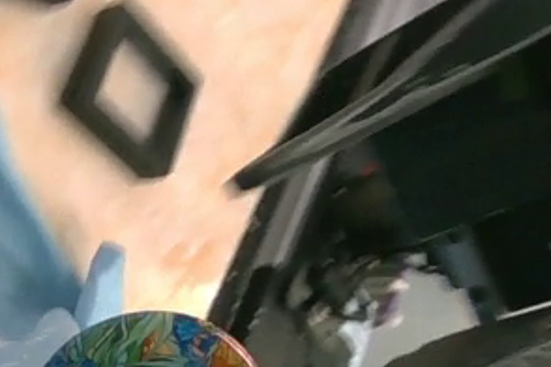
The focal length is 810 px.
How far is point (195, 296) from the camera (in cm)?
49.4
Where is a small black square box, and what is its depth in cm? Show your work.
Position in the image: (119, 27)
Endpoints: (84, 41), (181, 137)
Span in the image = sqrt((181 - 84)**2 + (137 - 41)**2) = 136 px
True span ~ 7.7 cm
Distance = focal length * true span / span in the image = 810 * 7.7 / 136 = 45.9 cm
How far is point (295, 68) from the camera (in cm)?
58.4
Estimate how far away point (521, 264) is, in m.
0.245
